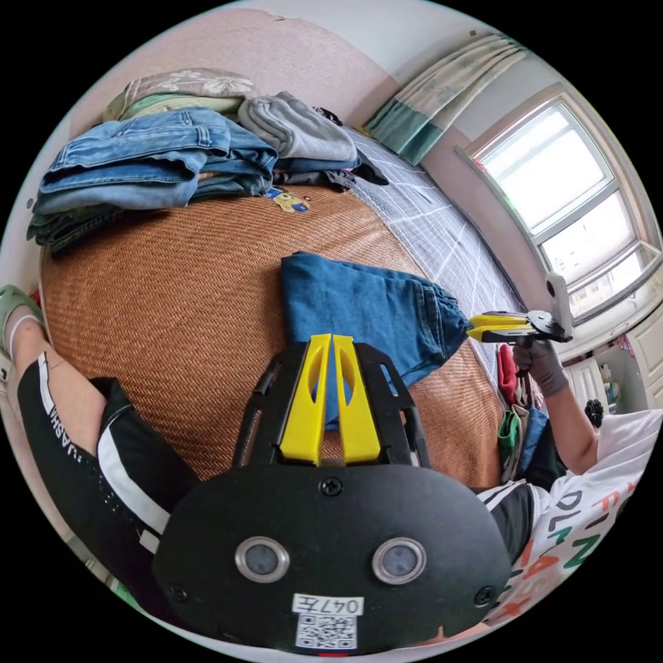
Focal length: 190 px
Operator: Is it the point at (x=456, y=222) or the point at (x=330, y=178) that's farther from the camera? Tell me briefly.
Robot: I'd go with the point at (x=456, y=222).
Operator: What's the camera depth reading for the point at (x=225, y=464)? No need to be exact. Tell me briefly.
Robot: That's 30 cm.
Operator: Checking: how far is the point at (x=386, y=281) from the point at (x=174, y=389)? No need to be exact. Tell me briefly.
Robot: Somewhere around 69 cm.
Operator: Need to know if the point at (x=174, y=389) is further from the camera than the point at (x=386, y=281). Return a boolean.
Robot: false
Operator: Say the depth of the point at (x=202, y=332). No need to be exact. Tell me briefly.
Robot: About 37 cm from the camera.
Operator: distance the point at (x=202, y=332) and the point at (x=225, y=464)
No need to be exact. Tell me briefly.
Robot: About 28 cm apart.
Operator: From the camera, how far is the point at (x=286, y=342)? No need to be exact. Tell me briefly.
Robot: The depth is 46 cm.
